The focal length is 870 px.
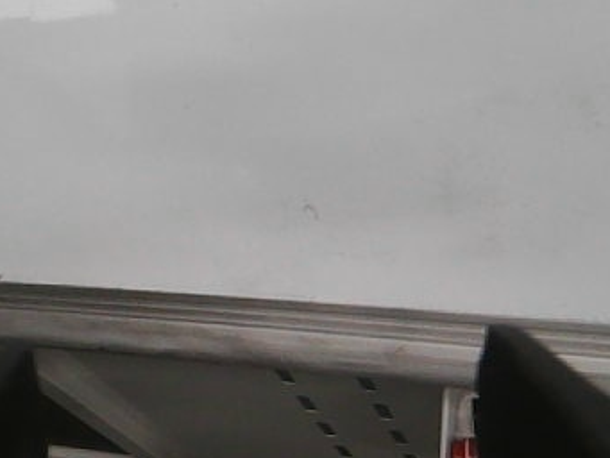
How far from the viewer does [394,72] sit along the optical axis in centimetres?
20.8

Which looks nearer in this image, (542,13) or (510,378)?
(510,378)

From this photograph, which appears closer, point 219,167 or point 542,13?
point 542,13

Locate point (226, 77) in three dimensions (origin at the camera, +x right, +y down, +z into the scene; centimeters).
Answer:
(-2.0, -3.9, 22.2)

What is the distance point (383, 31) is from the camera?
205 millimetres

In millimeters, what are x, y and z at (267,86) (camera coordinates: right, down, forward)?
(-9, -36, 219)

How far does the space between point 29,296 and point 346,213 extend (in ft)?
0.35

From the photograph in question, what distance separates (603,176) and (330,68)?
0.07 m

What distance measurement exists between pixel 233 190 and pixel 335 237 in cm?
3.0

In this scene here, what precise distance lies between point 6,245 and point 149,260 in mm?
49

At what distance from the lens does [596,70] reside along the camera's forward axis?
7.61 inches

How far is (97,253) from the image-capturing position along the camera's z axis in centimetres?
25.5

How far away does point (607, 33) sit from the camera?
190 millimetres

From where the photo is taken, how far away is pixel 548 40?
0.19m

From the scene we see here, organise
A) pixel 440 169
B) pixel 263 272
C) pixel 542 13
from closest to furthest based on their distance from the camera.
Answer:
pixel 542 13 → pixel 440 169 → pixel 263 272

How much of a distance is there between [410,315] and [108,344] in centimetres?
9.1

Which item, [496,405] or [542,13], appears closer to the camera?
[496,405]

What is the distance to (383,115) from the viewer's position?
8.37 inches

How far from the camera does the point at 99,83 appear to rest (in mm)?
235

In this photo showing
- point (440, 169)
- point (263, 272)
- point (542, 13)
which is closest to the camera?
point (542, 13)

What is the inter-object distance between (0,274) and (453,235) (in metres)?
0.14

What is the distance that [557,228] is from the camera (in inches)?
8.23

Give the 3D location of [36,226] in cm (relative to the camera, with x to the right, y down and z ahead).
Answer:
(-8.0, -0.1, 25.8)
